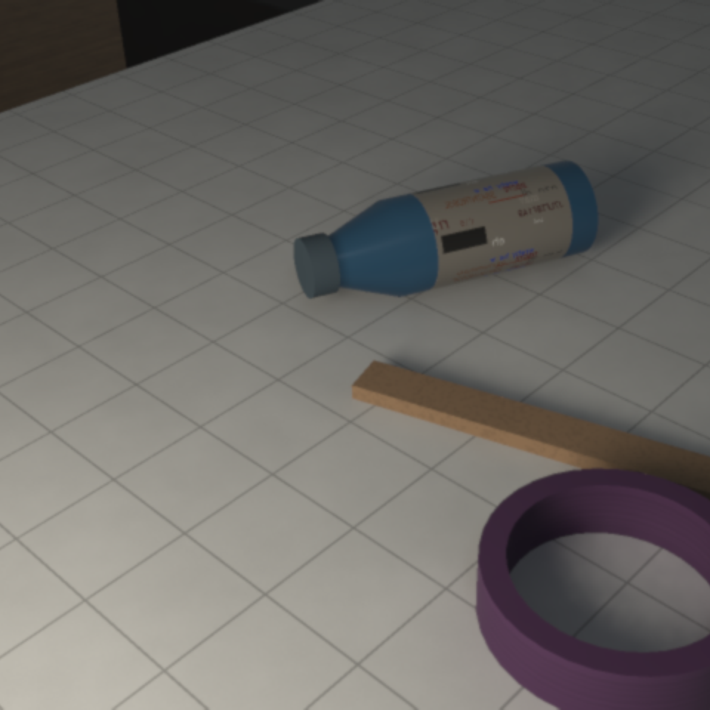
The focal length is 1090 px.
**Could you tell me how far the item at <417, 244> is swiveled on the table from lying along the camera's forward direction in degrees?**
69°

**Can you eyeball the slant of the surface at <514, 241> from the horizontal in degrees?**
83°

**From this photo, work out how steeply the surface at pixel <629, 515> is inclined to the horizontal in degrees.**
90°

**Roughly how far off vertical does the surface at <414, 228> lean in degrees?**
48°

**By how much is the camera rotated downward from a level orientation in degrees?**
35°

